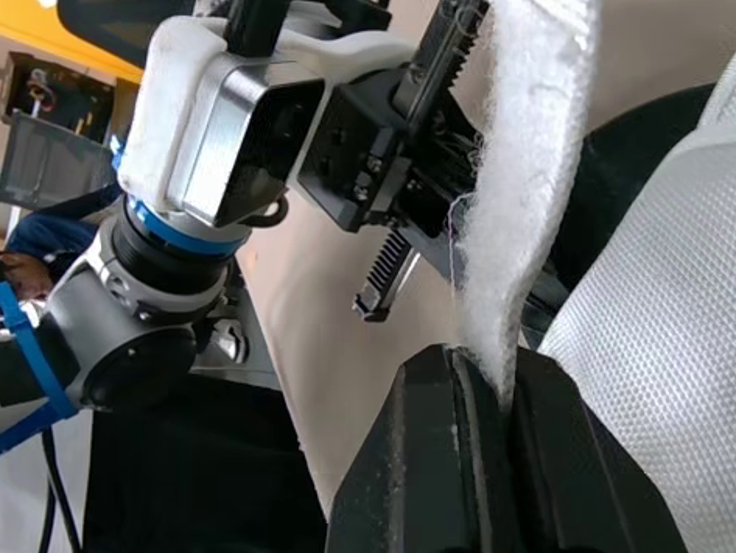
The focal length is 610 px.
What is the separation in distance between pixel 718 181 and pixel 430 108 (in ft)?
0.283

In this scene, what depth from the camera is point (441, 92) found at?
185 mm

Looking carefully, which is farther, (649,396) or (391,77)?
(391,77)

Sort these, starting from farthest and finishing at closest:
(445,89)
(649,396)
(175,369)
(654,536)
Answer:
(175,369) → (445,89) → (649,396) → (654,536)

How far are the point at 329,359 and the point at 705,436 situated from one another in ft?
0.774

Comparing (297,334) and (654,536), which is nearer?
(654,536)

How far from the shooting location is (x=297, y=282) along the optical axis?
1.264ft

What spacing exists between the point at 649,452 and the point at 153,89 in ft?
0.456

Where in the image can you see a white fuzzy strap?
(537, 158)

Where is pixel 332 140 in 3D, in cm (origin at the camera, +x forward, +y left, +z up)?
(18.8, 1.1, 4.1)

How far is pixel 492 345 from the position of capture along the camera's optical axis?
7.5 centimetres

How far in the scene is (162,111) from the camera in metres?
0.149

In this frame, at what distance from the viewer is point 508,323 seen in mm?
75

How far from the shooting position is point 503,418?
0.070 m

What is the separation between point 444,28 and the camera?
180 mm

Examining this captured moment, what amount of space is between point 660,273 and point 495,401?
8.1 centimetres

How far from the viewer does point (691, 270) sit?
0.126 metres

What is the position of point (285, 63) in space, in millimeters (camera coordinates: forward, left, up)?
(165, 22, 56)
